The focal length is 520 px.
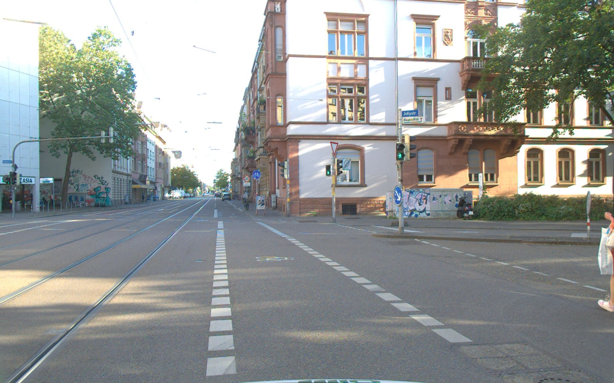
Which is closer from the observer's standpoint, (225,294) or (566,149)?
(225,294)

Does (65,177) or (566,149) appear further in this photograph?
(65,177)

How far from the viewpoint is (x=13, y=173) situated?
46103 mm

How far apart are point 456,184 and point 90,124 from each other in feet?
128

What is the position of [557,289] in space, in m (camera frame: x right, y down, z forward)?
(3.92, 1.54, 8.24)

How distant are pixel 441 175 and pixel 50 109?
50.6m

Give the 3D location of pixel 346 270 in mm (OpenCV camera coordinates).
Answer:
(661, 1510, 10000)

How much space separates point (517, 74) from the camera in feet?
89.4

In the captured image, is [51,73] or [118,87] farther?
[118,87]

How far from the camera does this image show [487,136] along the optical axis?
33.6 m

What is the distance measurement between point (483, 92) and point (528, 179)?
6948mm

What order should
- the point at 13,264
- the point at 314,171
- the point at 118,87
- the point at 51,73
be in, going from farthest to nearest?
1. the point at 118,87
2. the point at 51,73
3. the point at 314,171
4. the point at 13,264

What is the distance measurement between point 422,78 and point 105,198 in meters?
44.8

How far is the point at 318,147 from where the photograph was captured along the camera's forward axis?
32736 millimetres

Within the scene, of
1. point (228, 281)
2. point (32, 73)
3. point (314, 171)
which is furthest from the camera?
point (32, 73)

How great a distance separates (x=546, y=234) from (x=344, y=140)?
16450mm

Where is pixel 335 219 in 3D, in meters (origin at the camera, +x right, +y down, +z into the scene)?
(1.25, 1.56, 27.50)

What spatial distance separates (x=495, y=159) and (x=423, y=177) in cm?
522

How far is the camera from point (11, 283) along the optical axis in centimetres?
896

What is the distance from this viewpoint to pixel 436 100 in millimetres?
34027

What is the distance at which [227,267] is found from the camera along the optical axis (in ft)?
34.1

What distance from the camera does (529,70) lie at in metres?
27.0

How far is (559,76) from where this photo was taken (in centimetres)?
2387
